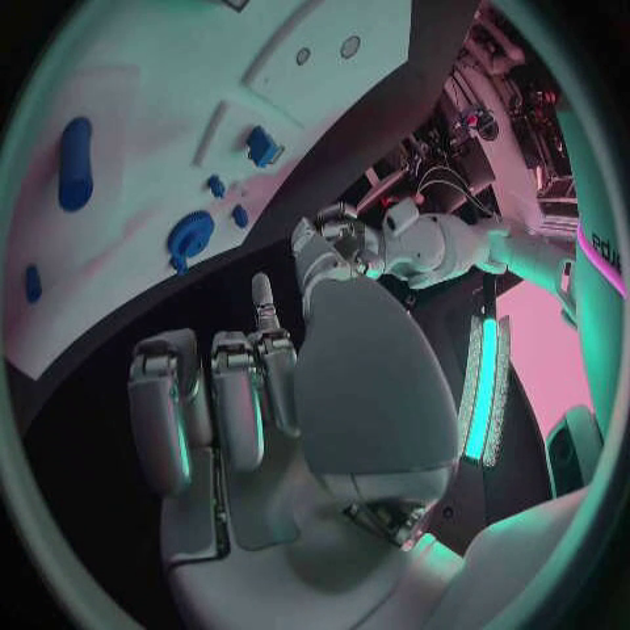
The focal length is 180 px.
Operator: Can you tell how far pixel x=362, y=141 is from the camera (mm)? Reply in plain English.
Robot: Along the camera's viewing axis, pixel x=362, y=141 is 287 millimetres out.
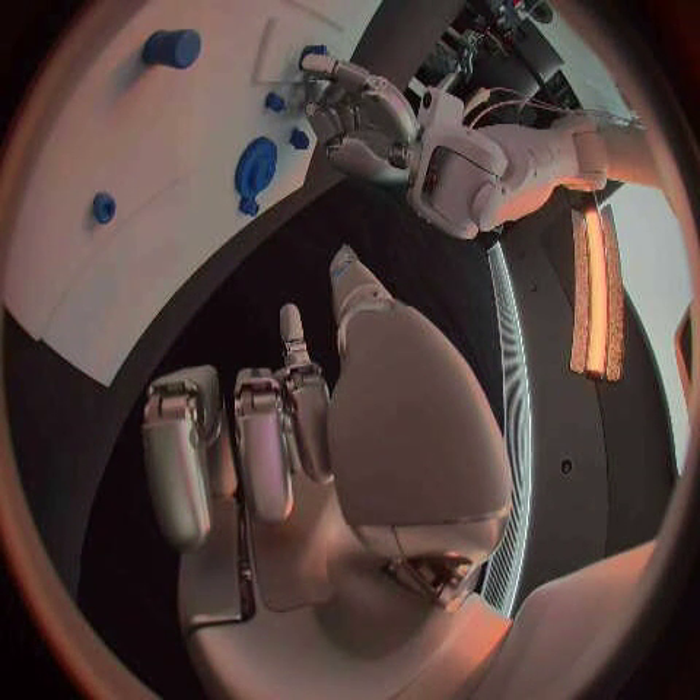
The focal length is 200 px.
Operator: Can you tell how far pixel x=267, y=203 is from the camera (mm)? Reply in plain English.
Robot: Along the camera's viewing axis, pixel x=267, y=203 is 261 millimetres out.
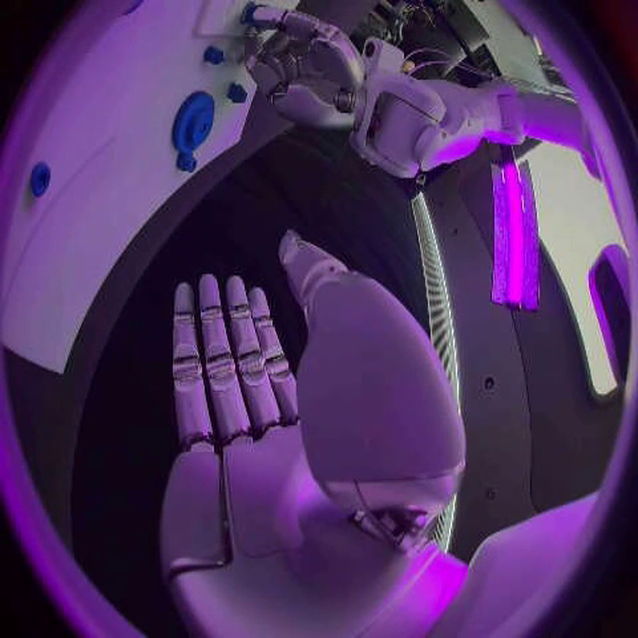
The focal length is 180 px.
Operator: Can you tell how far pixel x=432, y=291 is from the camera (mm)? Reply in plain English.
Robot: Along the camera's viewing axis, pixel x=432, y=291 is 1606 millimetres out.
